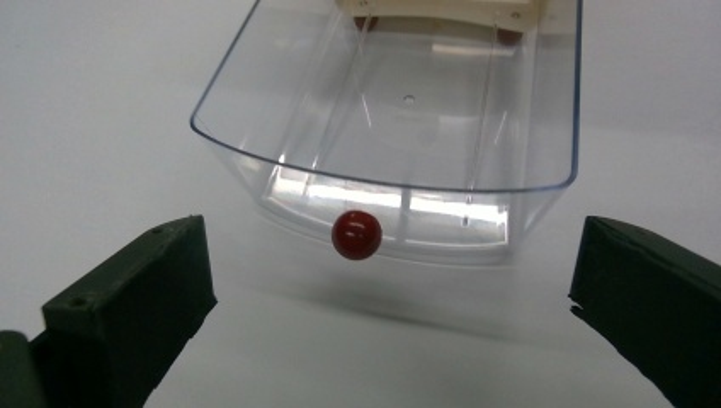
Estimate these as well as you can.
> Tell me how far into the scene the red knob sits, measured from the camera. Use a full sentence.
The distance from the camera to the red knob comes out to 4.9 in.
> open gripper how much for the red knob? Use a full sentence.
From the image, the width of the red knob is estimated at 0.7 in.
